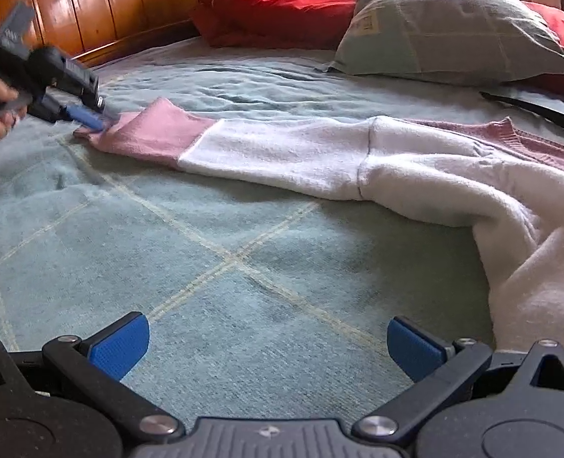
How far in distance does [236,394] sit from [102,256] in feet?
0.483

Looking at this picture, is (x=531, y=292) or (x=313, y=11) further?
(x=313, y=11)

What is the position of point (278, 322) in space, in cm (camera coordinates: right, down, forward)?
(-0.2, 4.9, 19.1)

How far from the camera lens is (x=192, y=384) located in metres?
0.163

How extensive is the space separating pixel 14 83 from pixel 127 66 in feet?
2.242

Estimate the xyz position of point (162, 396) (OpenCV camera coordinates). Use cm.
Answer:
(-5.6, 8.0, 15.8)

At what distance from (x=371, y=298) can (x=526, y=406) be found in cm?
14.2

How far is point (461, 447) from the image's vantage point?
5.0 cm

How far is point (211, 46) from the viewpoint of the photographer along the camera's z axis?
0.949m

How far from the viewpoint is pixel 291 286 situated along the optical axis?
21.1 centimetres

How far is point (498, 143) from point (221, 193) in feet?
0.936

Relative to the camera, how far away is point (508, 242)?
0.552 ft

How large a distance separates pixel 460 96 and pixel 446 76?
6.2 centimetres

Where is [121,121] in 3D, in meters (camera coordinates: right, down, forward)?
(-0.207, -0.140, 0.436)

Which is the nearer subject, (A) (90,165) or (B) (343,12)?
(A) (90,165)

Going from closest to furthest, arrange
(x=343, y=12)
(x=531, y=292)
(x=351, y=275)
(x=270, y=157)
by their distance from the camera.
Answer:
(x=531, y=292) → (x=351, y=275) → (x=270, y=157) → (x=343, y=12)

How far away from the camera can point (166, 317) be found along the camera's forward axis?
196 millimetres

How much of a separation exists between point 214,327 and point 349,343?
0.070m

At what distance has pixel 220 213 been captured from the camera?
27.5cm

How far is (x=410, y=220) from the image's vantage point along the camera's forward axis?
251 millimetres

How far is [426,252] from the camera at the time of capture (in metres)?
0.223

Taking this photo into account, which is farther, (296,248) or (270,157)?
(270,157)

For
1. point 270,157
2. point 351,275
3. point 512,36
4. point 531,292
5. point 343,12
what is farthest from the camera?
point 343,12
